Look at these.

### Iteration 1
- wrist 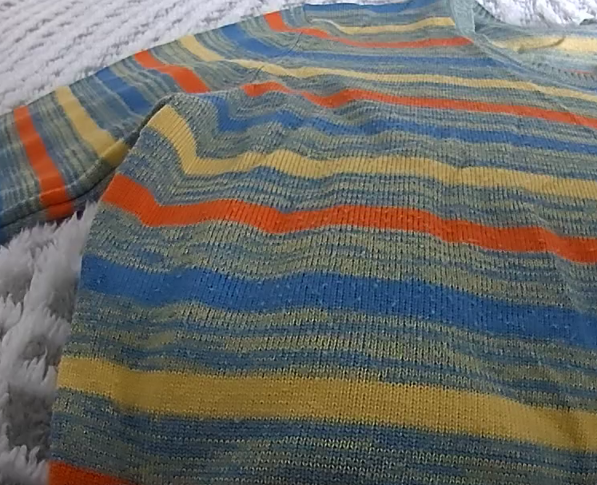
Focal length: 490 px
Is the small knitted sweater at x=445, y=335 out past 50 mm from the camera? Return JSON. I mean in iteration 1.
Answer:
{"answer": true}

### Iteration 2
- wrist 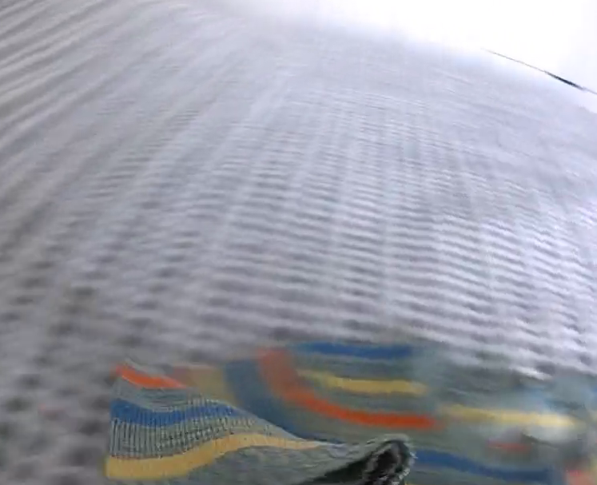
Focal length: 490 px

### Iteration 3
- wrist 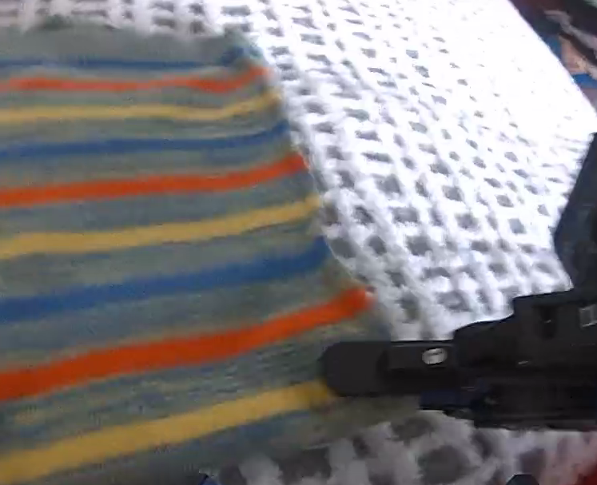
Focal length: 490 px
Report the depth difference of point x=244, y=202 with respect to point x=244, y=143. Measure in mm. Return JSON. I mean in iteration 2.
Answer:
{"answer_mm": -128}
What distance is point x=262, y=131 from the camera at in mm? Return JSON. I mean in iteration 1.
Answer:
{"answer_mm": 178}
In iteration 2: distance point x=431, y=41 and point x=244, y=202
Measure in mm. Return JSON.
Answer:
{"answer_mm": 1916}
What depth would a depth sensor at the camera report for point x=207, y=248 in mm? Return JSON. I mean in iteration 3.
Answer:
{"answer_mm": 216}
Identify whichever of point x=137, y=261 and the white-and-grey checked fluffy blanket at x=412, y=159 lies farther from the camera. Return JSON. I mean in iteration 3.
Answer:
{"answer": "white-and-grey checked fluffy blanket at x=412, y=159"}
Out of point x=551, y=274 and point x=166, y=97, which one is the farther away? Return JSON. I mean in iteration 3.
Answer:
{"answer": "point x=551, y=274"}
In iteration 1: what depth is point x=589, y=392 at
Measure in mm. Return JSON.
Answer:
{"answer_mm": 89}
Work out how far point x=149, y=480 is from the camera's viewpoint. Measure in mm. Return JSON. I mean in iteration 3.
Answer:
{"answer_mm": 149}
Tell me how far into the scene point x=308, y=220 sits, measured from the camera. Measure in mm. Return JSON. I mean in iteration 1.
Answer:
{"answer_mm": 135}
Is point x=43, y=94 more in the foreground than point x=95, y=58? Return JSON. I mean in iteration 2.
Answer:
{"answer": true}
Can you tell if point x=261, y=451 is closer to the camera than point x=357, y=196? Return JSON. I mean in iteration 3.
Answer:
{"answer": true}
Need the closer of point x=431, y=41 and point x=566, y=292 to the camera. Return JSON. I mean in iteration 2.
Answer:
{"answer": "point x=566, y=292"}
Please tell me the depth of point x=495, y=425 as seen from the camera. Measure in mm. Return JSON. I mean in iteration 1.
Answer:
{"answer_mm": 83}
